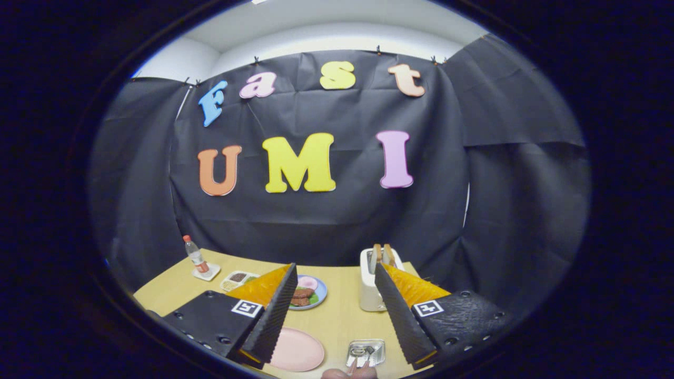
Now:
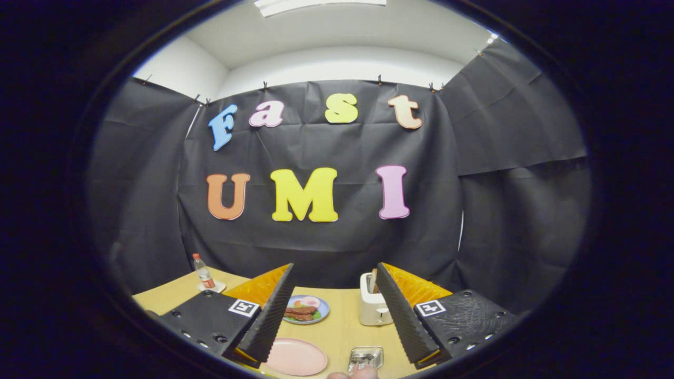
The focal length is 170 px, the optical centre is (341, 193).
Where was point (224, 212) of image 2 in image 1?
[216, 188]
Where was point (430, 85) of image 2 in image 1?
[433, 58]
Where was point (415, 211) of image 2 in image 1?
[419, 181]
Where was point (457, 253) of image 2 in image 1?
[462, 229]
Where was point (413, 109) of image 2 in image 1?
[415, 78]
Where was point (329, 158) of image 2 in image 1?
[325, 123]
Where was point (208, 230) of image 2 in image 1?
[201, 209]
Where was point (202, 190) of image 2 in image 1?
[194, 168]
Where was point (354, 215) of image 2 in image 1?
[353, 183]
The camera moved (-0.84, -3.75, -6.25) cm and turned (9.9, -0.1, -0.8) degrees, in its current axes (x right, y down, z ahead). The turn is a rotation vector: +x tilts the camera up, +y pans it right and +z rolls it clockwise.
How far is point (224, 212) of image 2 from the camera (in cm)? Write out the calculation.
Same point in image 1: (216, 188)
Lens distortion: too large to triangulate
Depth by eye ≈ 77.9 cm
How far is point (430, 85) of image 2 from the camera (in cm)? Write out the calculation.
Same point in image 1: (433, 58)
Lens distortion: too large to triangulate
Depth by eye ≈ 92.0 cm
